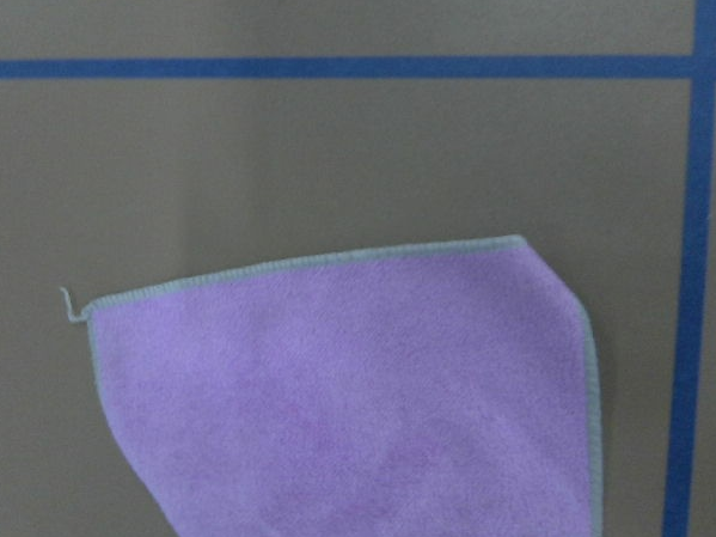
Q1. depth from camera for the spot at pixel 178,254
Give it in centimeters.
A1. 26.8 centimetres.

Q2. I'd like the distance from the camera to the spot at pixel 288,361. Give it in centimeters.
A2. 25.5 centimetres.

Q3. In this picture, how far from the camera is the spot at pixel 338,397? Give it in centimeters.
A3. 25.0 centimetres.

